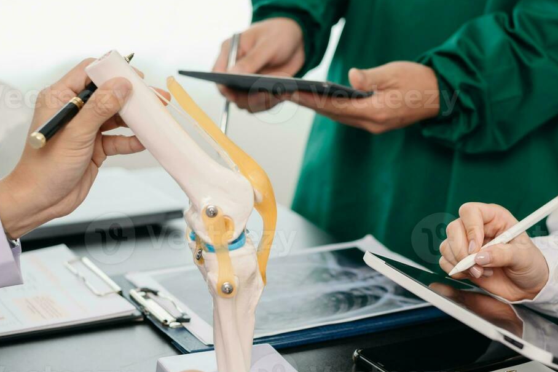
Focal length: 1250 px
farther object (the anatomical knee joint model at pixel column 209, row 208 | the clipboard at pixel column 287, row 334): the clipboard
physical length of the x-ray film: 0.30 m
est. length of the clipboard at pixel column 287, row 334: 0.30 m
